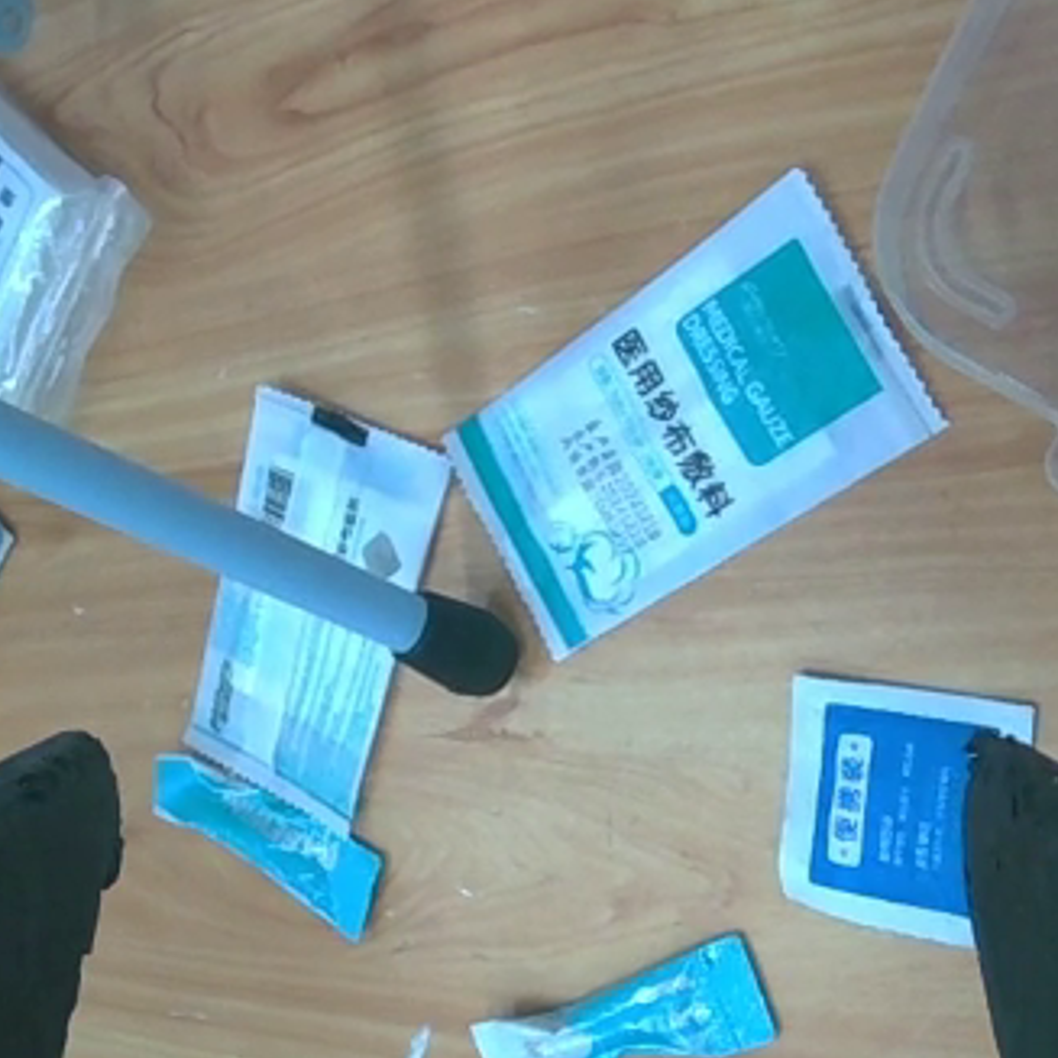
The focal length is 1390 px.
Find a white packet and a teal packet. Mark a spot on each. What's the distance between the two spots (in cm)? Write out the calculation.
White packet: pixel (729, 399), depth ≈ 28.8 cm
Teal packet: pixel (681, 1011), depth ≈ 30.9 cm
Offset in the image plane ≈ 13.3 cm
Depth offset = 30.9 - 28.8 = 2.1 cm
Straight-line distance = sqrt(offset in the image plane^2 + depth offset^2) = sqrt(13.3^2 + 2.1^2) = 13.5 cm
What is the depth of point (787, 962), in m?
0.299
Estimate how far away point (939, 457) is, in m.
0.270
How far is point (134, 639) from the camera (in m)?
0.388
